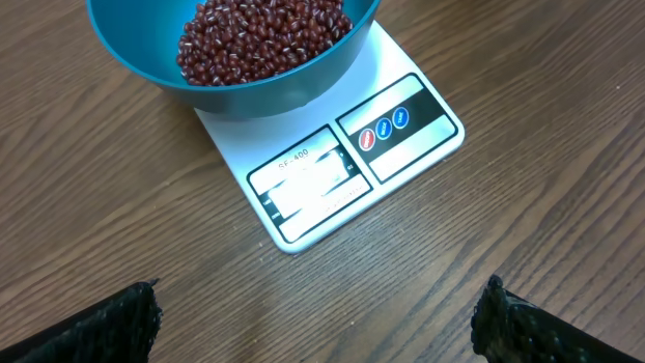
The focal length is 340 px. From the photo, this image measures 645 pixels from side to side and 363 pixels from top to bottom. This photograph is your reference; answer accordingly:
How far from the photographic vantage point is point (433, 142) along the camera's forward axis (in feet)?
0.762

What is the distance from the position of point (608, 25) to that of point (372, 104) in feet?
0.686

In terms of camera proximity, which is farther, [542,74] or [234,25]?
[542,74]

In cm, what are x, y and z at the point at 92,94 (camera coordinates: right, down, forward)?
(-19.5, -7.3, 28.3)

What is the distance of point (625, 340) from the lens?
200 mm

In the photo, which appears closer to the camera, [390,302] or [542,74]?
[390,302]

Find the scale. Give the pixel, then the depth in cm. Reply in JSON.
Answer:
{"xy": [355, 166], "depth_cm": 22.9}

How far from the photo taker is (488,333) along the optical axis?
93 mm

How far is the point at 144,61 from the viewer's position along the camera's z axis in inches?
7.85

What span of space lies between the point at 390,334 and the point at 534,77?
22.0 cm

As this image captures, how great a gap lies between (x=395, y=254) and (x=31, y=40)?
374 millimetres

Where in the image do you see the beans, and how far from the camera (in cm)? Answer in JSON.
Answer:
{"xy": [265, 34], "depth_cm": 22.3}

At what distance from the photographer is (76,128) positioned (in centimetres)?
27.4

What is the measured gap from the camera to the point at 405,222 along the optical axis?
0.232m

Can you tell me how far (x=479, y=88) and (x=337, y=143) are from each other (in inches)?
4.84

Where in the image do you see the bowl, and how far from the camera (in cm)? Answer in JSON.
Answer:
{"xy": [253, 89], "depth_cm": 15.7}

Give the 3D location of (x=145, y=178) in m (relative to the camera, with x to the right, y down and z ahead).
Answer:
(-0.135, -0.002, 0.255)

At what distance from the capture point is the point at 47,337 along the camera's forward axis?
0.063 m

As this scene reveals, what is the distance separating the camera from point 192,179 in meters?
0.252
